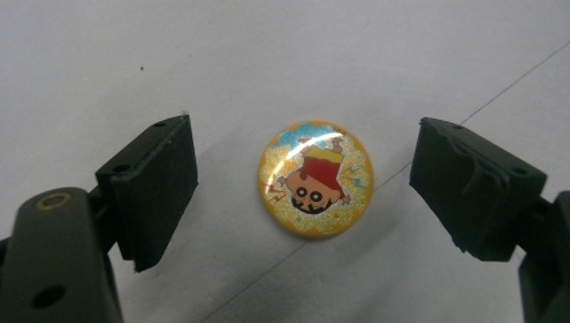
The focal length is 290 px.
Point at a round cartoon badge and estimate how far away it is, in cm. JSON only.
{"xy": [315, 166], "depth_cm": 10.7}
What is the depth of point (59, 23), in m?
0.120
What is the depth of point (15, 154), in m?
0.113
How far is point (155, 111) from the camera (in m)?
0.115
